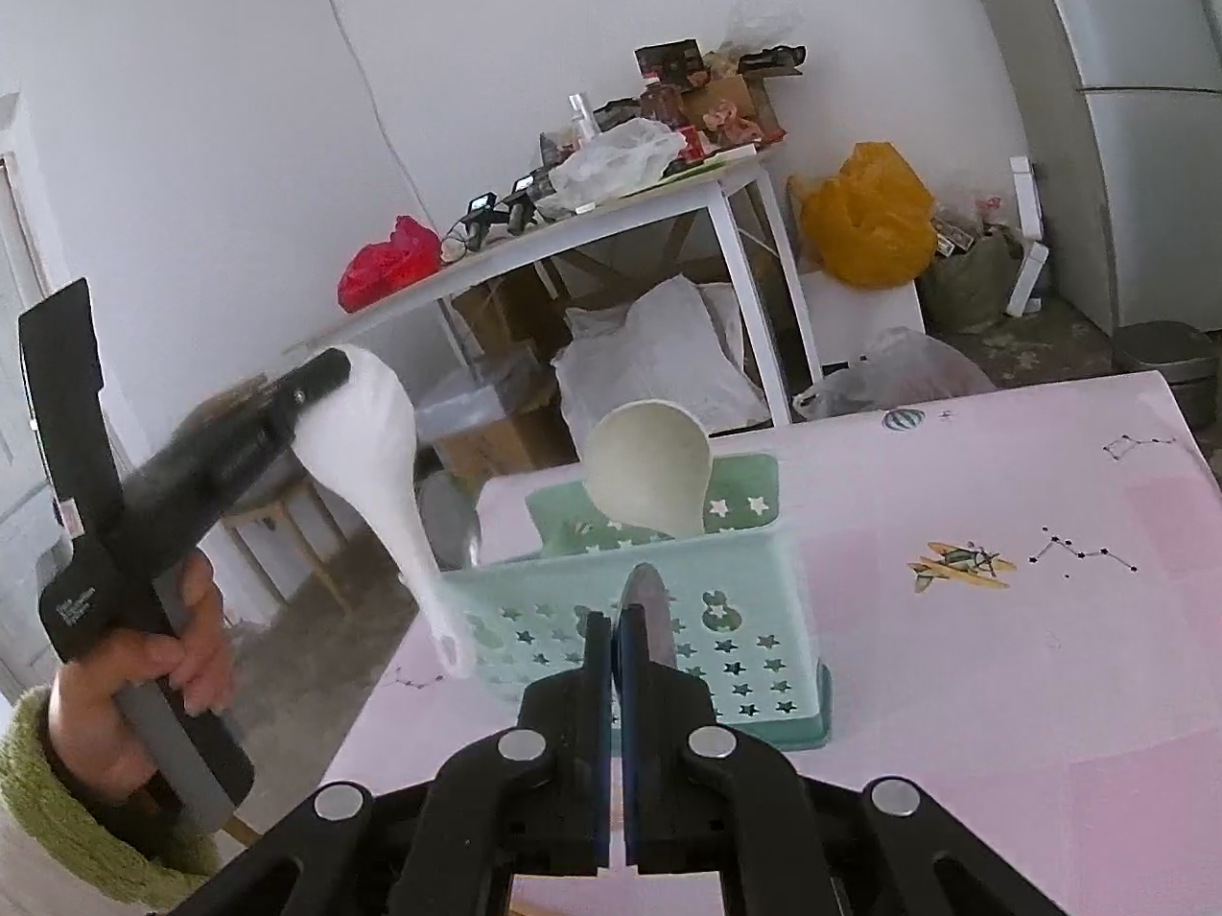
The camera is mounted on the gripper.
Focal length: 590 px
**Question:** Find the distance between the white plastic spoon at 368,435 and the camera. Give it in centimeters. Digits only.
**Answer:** 27.6

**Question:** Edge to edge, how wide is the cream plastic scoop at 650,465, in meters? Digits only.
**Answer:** 0.059

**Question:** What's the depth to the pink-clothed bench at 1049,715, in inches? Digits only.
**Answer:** 8.5

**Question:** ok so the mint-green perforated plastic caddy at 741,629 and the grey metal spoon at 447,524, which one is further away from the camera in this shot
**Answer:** grey metal spoon

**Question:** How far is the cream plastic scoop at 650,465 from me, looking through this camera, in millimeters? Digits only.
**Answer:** 256

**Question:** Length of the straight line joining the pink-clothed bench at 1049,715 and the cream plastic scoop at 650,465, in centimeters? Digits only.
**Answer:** 23.8

